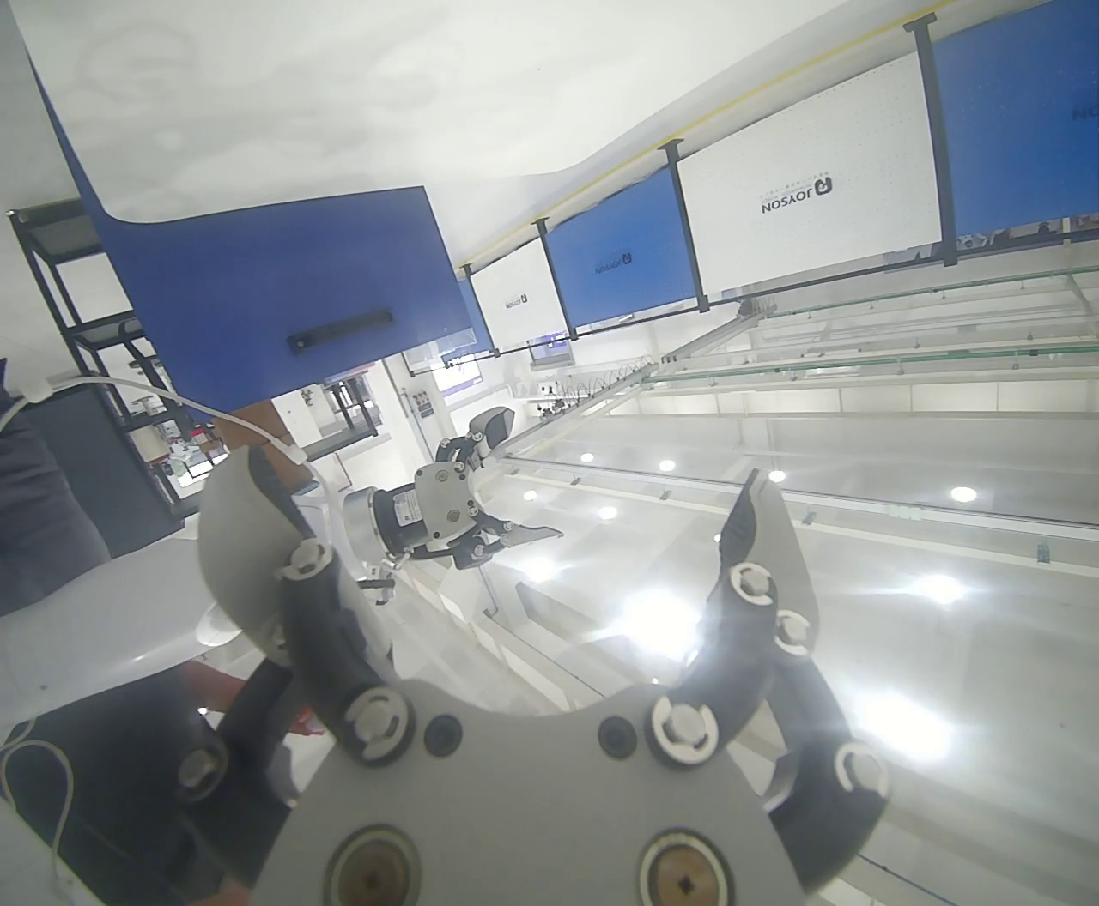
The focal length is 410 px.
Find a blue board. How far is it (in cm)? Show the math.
Position in the image: (620, 256)
Opposite edges: (606, 199), (634, 310)
Span in pixels = sqrt((634 - 606)^2 + (310 - 199)^2) = 114 px
Physical span ≈ 92.7 cm
Distance from the camera = focal length * physical span / span in pixels = 410 * 92.7 / 114 = 333.4 cm
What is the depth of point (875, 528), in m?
3.752
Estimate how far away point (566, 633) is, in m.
5.915
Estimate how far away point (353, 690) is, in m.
0.067
